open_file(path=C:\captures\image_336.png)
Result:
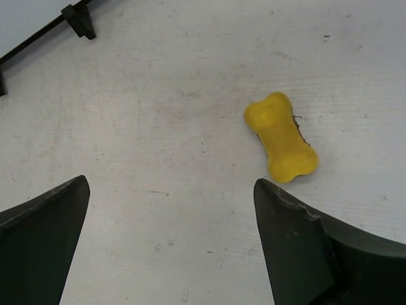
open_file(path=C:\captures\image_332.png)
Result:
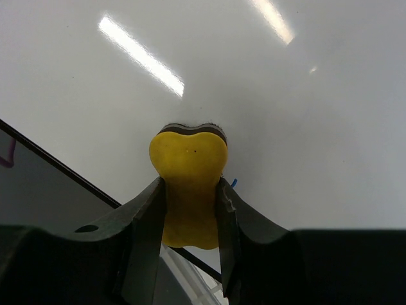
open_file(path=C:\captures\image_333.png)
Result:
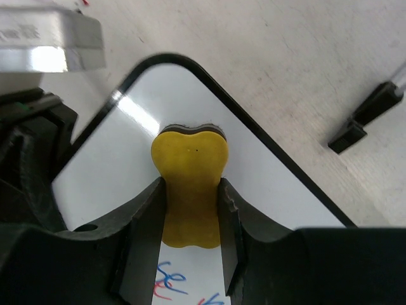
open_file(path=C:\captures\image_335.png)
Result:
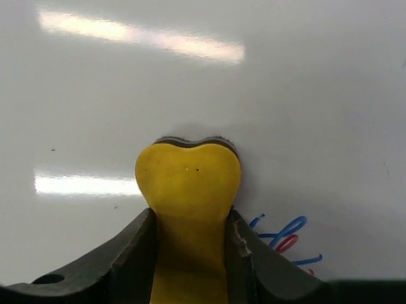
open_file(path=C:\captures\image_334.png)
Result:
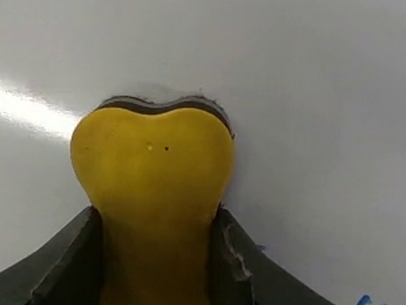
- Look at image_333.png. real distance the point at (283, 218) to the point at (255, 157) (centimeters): 4.6
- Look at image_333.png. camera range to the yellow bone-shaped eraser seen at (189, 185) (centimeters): 13.5
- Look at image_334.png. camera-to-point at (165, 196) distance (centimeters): 12.8
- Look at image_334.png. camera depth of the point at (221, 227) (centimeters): 13.0
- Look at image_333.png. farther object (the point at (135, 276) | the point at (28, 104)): point at (28, 104)
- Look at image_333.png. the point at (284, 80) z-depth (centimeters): 24.4
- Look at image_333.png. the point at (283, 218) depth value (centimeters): 16.1
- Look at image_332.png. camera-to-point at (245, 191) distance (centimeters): 17.0
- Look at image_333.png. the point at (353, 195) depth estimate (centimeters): 24.0
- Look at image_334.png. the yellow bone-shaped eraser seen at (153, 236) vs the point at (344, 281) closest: yellow bone-shaped eraser seen at (153, 236)
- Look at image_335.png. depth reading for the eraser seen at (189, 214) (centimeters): 13.0
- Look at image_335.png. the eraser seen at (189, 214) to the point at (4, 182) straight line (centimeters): 11.1
